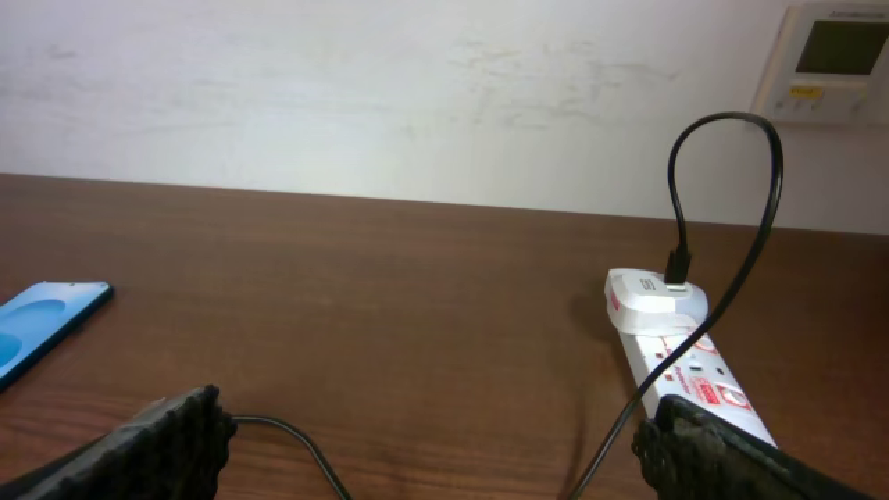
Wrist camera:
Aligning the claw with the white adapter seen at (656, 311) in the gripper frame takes 16.2 cm to the right and 11.4 cm down.
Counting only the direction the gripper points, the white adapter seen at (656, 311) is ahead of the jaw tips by 22.0 cm.
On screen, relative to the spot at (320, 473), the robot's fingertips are higher.
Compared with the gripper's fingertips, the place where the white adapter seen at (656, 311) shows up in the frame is higher.
